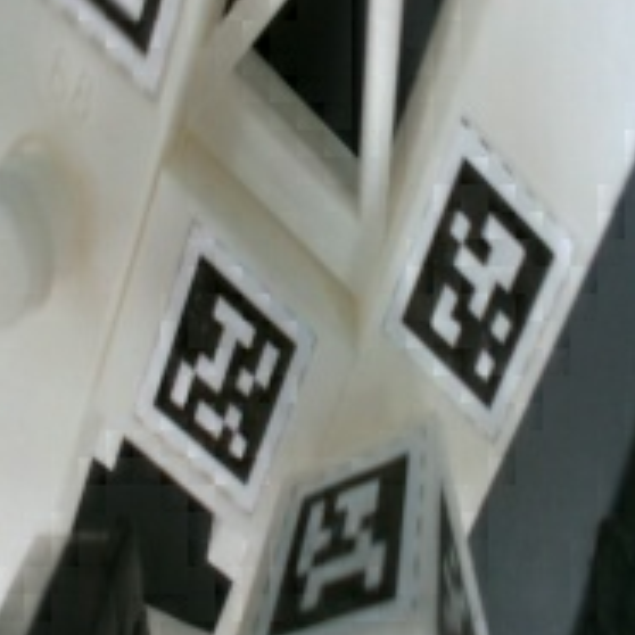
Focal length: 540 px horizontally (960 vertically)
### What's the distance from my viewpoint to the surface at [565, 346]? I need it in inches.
8.1 in

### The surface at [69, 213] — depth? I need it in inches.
3.6 in

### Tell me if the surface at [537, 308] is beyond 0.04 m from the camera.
Yep

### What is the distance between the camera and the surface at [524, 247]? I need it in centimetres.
9.5 cm

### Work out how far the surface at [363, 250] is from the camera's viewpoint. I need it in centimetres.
10.3 cm

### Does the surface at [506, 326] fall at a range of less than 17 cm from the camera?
Yep

